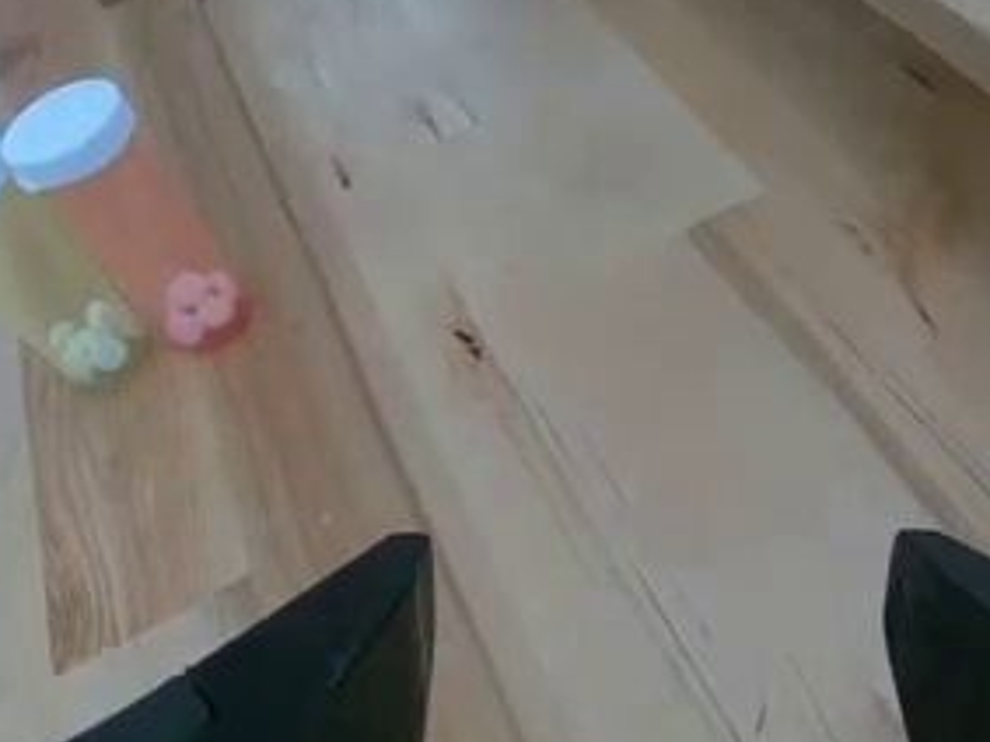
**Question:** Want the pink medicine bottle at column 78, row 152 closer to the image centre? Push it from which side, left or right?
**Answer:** left

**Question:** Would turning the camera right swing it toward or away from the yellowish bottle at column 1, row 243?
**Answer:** away from

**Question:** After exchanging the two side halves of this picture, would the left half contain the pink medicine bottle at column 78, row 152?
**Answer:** no

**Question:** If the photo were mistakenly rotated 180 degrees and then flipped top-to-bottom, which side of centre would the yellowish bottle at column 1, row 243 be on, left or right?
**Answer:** right

